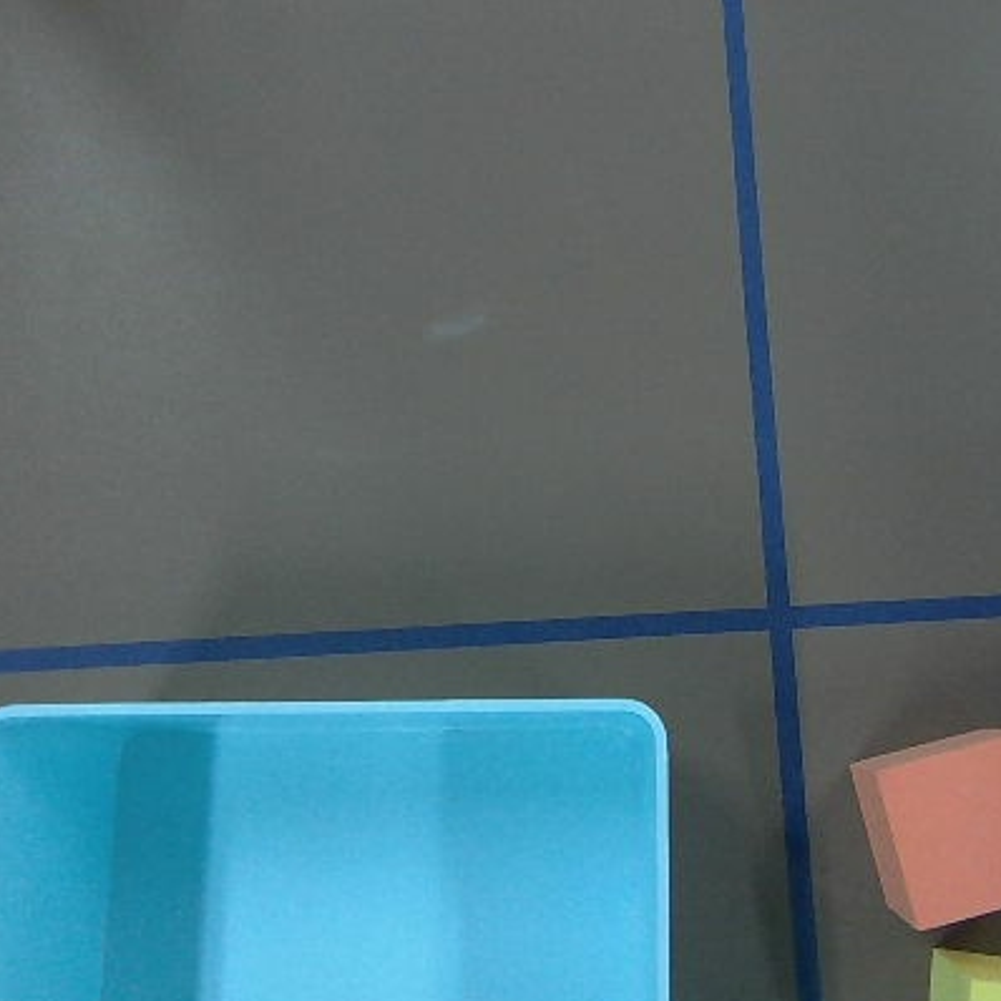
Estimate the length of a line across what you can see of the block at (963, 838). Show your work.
Physical size ≈ 6.4 cm
Endpoints: (936, 742), (984, 911)
Size in the image = sqrt((984 - 936)^2 + (911 - 742)^2) = 176 px
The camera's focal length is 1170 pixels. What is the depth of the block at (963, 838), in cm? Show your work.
Distance from the camera = focal length * physical size / size in the image = 1170 * 6.4 / 176 = 42.5 cm
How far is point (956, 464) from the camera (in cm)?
54.3
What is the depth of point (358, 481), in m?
0.536
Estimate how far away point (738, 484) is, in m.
0.539
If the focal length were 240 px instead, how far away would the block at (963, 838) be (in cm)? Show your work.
Distance from the camera = focal length * physical size / size in the image = 240 * 6.4 / 176 = 8.7 cm
